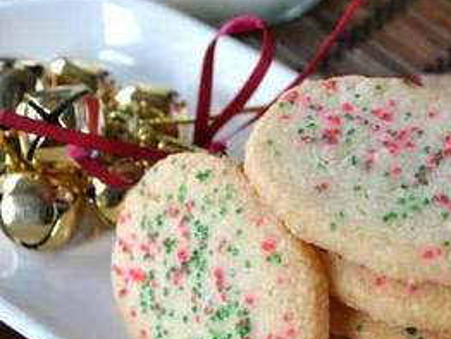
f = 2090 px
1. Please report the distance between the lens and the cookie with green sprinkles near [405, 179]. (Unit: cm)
43.3cm
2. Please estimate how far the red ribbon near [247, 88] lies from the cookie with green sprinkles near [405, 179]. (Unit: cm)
8.1cm
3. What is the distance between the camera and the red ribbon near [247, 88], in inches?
19.8in
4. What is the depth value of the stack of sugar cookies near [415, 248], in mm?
418mm
